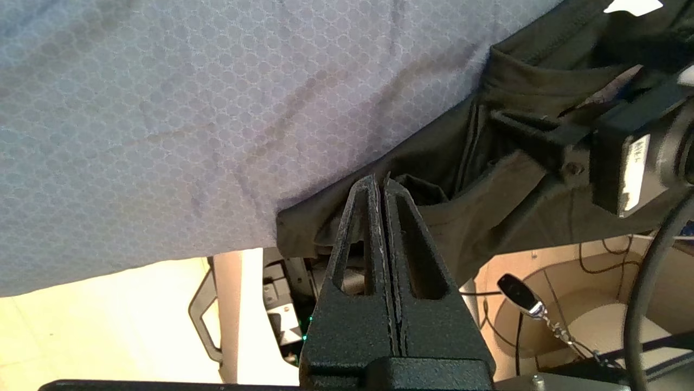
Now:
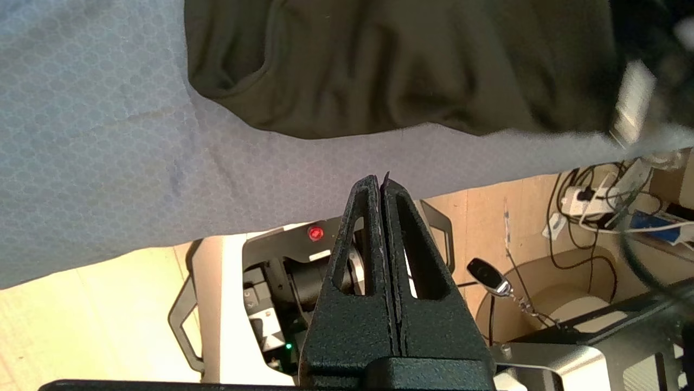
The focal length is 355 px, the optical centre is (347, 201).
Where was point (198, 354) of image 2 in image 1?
[217, 345]
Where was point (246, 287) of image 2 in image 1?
[266, 282]
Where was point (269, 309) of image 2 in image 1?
[287, 304]
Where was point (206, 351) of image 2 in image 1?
[224, 342]
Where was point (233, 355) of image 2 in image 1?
[251, 349]
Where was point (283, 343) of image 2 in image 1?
[300, 338]
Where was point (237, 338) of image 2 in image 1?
[255, 333]
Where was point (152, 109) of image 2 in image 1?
[173, 128]
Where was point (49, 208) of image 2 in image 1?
[66, 228]
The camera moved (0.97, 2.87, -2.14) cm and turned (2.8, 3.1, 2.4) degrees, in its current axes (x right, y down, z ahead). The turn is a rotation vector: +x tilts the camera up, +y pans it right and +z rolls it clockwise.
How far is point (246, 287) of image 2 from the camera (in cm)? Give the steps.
In image 1: (266, 282)
Lens distortion: small
Without the rotation = (266, 282) rotated by (-2.8, -3.1, -2.4) degrees = (248, 306)
Parallax in y = 306 - 287 = 19 px
Pixels from centre = 306 - 201 = 105 px
Depth = (focal length · move down - pixels from centre · move ahead) / parallax = (355 · 2.87 - 105 · (-2.14)) / 19 = (1018.85 - (-224.7)) / 19 = 1243.55 / 19 = 65.5 cm
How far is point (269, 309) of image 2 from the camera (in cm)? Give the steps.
In image 1: (287, 304)
Lens distortion: small
Without the rotation = (287, 304) rotated by (-2.8, -3.1, -2.4) degrees = (271, 327)
Parallax in y = 327 - 309 = 18 px
Pixels from centre = 327 - 201 = 126 px
Depth = (focal length · move down - pixels from centre · move ahead) / parallax = (355 · 2.87 - 126 · (-2.14)) / 18 = (1018.85 - (-269.64)) / 18 = 1288.49 / 18 = 71.6 cm
